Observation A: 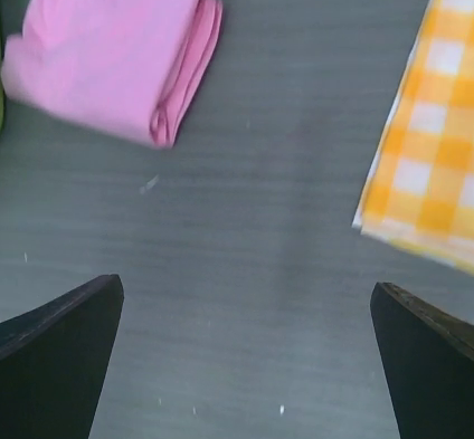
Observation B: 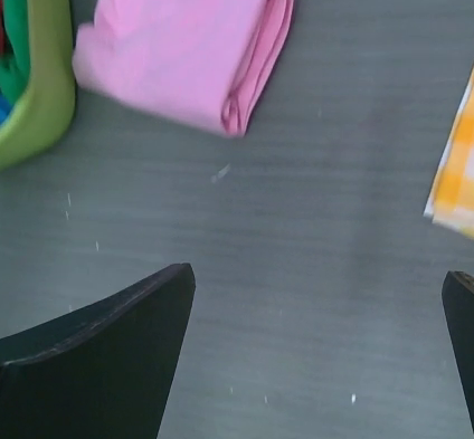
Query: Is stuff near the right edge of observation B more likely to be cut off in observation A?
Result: no
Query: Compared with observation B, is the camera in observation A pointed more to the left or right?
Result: right
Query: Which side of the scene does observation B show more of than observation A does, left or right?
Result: left
